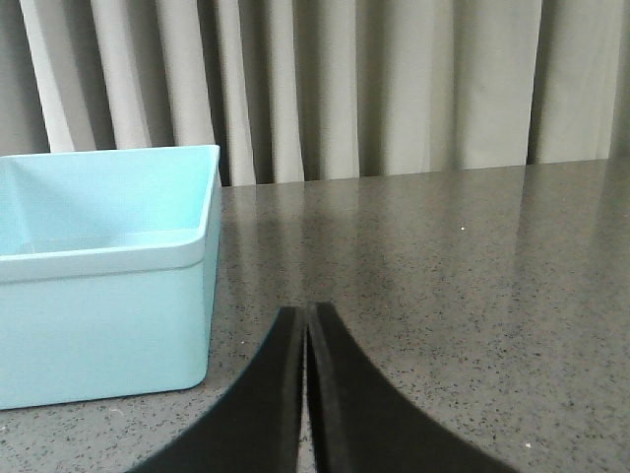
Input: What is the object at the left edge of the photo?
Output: A light blue open box or bin
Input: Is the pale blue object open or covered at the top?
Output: Open
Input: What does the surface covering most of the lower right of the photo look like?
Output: Grey-brown and speckled
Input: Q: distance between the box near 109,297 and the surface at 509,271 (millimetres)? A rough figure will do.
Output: 344 mm.
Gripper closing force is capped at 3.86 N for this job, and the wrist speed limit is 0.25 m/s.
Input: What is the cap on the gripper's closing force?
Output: 3.86 N
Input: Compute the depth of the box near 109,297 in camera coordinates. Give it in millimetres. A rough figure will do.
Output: 272 mm.
